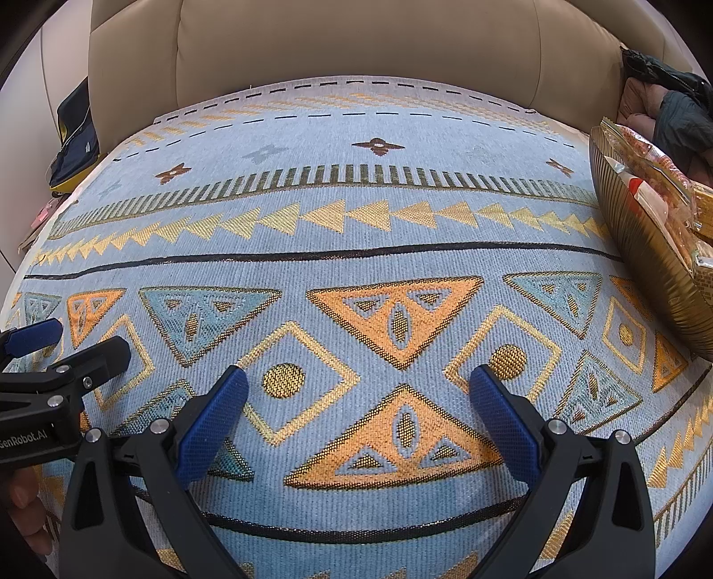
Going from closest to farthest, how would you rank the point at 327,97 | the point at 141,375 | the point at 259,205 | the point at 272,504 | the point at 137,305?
1. the point at 272,504
2. the point at 141,375
3. the point at 137,305
4. the point at 259,205
5. the point at 327,97

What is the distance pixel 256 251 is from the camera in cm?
13.1

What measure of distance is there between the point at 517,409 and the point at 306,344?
7.9 centimetres

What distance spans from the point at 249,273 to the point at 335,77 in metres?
0.384

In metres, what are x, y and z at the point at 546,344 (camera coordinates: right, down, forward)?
(0.087, 0.023, 0.103)

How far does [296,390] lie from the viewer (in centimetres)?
9.4

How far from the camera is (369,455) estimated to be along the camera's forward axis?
8.1 cm

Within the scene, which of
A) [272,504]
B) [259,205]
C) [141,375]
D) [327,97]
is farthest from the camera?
[327,97]

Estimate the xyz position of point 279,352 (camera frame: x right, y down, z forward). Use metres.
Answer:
(-0.030, 0.023, 0.103)

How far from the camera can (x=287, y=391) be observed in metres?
0.094

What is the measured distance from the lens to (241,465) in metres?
0.076

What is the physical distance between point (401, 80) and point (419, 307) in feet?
1.290

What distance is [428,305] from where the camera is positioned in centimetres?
11.6

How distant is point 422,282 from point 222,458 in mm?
111

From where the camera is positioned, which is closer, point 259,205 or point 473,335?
point 473,335

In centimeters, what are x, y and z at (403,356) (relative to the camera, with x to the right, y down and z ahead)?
(1.8, 2.4, 10.3)

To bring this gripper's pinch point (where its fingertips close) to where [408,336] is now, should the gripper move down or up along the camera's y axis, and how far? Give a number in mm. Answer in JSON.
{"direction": "up", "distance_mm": 20}

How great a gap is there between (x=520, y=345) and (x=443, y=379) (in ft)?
0.134

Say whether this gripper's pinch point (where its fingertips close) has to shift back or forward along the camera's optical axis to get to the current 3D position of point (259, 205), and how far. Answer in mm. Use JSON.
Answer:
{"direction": "forward", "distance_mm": 27}

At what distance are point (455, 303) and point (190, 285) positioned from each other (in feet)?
0.415

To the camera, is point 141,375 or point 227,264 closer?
point 141,375

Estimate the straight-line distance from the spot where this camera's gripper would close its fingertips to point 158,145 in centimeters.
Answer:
34.8

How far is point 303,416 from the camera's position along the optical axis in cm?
8.9

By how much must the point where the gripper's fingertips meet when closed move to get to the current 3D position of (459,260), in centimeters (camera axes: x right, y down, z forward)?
(5.1, -5.3, 0.1)

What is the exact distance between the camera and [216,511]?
6.4 centimetres

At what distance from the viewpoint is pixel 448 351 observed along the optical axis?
0.104 metres
